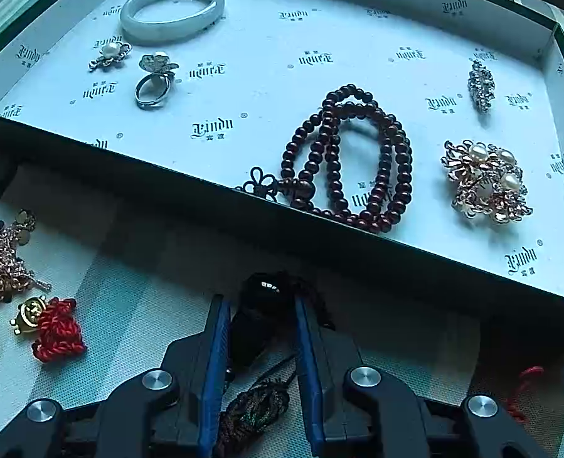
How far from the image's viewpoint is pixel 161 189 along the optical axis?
0.127 meters

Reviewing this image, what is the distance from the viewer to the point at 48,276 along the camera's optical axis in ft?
0.435

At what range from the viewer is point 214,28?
207 millimetres

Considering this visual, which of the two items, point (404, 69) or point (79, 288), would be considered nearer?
point (79, 288)

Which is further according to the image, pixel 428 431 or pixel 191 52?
pixel 191 52

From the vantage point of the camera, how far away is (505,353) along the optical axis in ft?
0.405

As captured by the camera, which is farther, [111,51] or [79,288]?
[111,51]

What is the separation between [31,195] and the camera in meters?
0.149

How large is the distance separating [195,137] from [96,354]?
0.330ft

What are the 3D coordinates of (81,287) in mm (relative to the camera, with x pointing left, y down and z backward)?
(76, 23, -131)

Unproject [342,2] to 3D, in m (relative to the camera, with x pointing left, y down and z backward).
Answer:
(-0.044, -0.153, -0.227)

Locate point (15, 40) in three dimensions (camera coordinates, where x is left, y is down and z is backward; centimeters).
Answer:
(16.1, -11.3, -17.0)

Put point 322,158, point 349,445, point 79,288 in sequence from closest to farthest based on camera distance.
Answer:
point 349,445
point 79,288
point 322,158

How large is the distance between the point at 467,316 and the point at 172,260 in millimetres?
113

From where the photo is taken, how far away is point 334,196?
0.148 metres

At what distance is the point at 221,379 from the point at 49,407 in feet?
0.139

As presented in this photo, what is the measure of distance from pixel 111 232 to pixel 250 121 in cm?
7.9

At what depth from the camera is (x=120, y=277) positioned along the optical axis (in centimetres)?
13.4

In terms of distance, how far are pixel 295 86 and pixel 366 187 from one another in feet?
0.218

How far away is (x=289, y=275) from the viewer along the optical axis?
127mm

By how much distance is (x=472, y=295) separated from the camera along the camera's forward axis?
0.377 feet

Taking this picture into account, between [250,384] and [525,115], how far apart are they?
0.203 metres

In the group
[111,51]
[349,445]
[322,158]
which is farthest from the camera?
[111,51]
